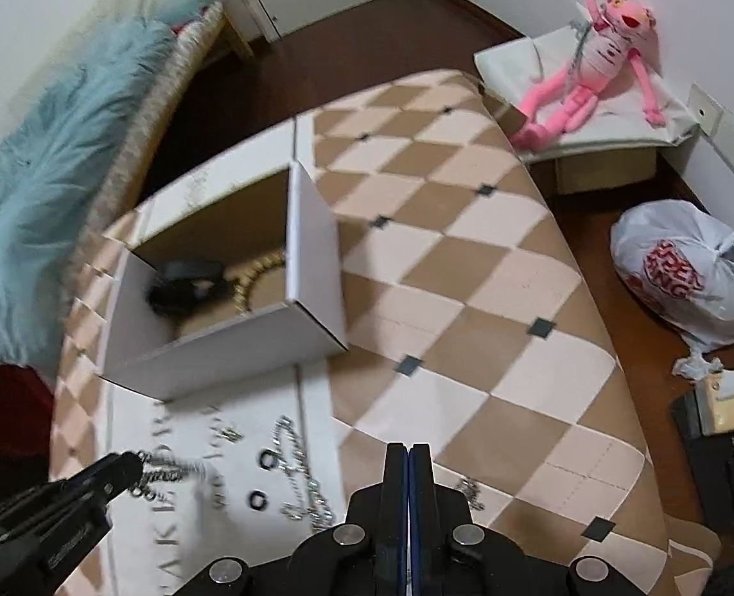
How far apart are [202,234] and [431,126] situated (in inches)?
8.86

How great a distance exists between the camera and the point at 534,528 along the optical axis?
16.7 centimetres

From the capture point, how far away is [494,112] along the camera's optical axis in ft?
1.532

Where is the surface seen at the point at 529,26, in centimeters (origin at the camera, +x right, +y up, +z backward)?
(48.3, 90.8, -98.4)

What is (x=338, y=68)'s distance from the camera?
1462 mm

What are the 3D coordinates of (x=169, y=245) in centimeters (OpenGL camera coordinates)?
(-17.1, 5.0, -31.3)

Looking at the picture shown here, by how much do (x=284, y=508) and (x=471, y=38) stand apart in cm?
165.5

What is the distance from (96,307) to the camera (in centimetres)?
42.2

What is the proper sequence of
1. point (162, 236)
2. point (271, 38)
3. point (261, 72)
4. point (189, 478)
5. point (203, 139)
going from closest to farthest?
point (189, 478) → point (162, 236) → point (203, 139) → point (261, 72) → point (271, 38)

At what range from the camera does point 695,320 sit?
1.579 ft

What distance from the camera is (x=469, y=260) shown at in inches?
10.27

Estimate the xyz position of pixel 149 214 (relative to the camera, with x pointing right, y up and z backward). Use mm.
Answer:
(-294, 120, -471)

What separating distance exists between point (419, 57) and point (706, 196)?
113.7cm

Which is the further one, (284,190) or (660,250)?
(660,250)

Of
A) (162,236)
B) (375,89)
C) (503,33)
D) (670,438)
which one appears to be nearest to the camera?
(162,236)

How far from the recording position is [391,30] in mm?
1538

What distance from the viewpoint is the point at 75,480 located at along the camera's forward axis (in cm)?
16.4

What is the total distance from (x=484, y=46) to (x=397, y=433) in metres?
1.507

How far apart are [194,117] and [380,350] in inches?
79.72

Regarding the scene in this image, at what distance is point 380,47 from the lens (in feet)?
4.775

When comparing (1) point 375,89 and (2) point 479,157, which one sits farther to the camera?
(1) point 375,89

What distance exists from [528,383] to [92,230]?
739mm

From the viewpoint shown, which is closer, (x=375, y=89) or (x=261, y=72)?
(x=375, y=89)
